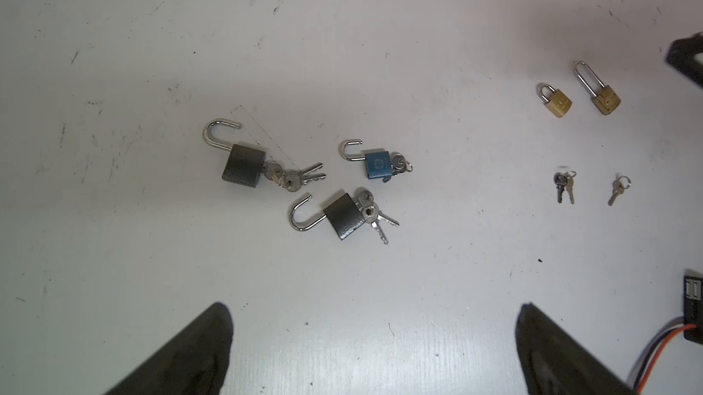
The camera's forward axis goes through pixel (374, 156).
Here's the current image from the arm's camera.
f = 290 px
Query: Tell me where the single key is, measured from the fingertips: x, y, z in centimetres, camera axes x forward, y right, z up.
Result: [25.4, 29.8, 1.6]
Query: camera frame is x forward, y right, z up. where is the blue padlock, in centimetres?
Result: [28.3, 0.3, -0.6]
